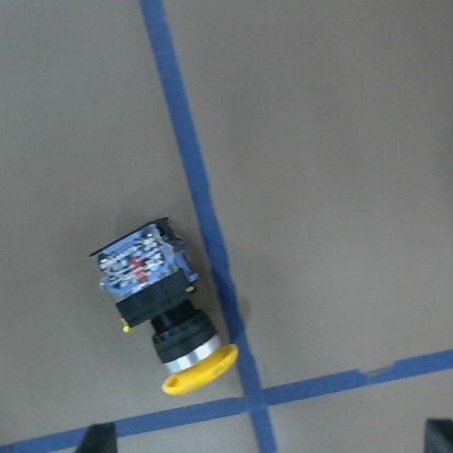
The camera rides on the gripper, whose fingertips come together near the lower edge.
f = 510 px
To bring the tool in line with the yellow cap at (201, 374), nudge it left.
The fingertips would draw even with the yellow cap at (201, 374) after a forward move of 6.1 cm.
